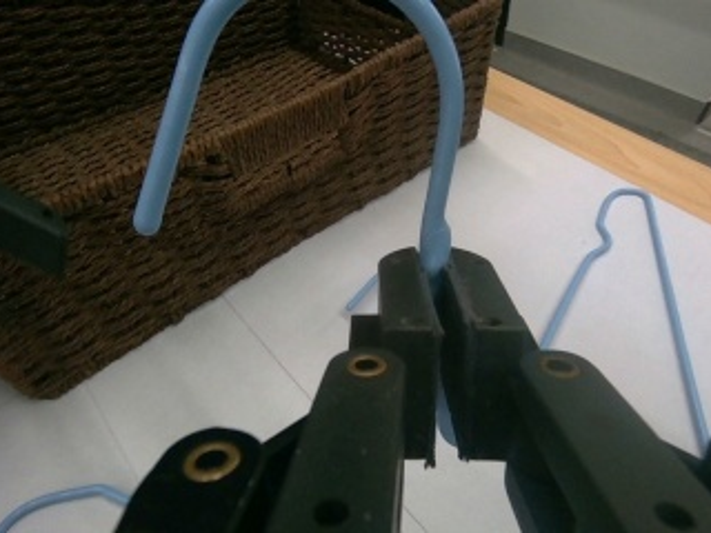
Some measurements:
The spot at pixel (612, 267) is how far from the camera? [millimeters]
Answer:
About 316 mm
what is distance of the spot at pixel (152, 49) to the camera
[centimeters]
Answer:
About 44.9 cm
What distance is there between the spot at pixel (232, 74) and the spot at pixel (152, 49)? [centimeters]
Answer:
About 8.1 cm
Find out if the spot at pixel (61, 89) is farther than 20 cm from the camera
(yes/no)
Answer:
Yes
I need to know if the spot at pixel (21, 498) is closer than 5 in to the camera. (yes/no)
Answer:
No
